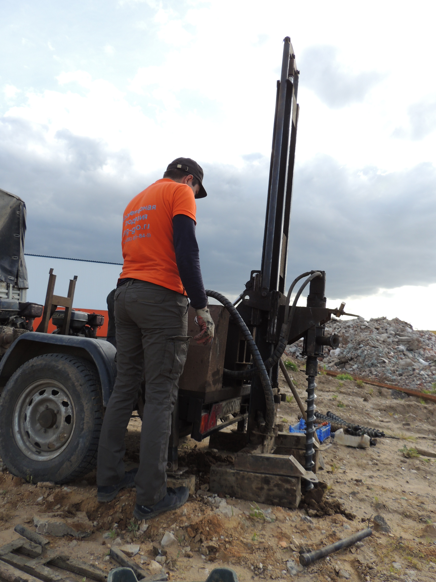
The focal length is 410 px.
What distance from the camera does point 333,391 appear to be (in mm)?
9502

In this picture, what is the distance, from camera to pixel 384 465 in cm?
453

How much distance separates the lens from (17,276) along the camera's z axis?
533cm

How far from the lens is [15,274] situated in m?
5.30

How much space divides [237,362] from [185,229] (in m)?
1.42

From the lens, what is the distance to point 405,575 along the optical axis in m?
2.24

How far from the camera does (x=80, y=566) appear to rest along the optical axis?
2073 millimetres

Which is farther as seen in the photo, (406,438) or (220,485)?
(406,438)

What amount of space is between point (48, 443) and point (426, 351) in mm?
14580

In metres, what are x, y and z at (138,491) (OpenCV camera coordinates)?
(-0.50, 1.27, 2.57)

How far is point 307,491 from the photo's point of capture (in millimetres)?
3188

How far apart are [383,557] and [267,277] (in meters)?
2.26

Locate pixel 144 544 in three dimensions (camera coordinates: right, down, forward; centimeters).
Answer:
(-42, 146, 234)

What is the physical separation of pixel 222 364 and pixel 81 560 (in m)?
1.57

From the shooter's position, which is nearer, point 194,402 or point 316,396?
point 194,402

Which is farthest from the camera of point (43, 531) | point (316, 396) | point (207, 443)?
point (316, 396)

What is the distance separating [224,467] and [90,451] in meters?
1.03

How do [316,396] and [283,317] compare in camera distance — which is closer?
[283,317]

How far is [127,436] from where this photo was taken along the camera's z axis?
462 centimetres

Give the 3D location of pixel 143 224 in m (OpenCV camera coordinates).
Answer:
(-0.53, -0.47, 2.87)

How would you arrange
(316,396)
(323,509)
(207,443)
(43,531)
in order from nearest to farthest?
(43,531) < (323,509) < (207,443) < (316,396)

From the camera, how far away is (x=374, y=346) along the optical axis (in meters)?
14.5

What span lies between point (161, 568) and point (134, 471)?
1049 mm
